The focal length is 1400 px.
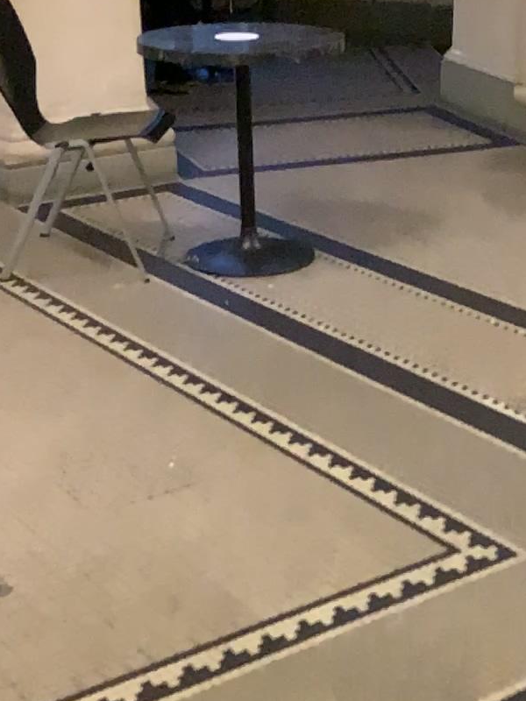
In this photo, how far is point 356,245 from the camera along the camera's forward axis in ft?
15.4

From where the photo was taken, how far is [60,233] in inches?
193

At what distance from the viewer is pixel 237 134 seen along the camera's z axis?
4539mm

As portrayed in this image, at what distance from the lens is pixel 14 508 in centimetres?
298

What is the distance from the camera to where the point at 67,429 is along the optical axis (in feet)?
11.0

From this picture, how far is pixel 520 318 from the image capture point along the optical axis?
3.97 m

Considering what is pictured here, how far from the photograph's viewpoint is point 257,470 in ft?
10.2

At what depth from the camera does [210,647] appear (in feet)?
8.08

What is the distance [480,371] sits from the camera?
142 inches
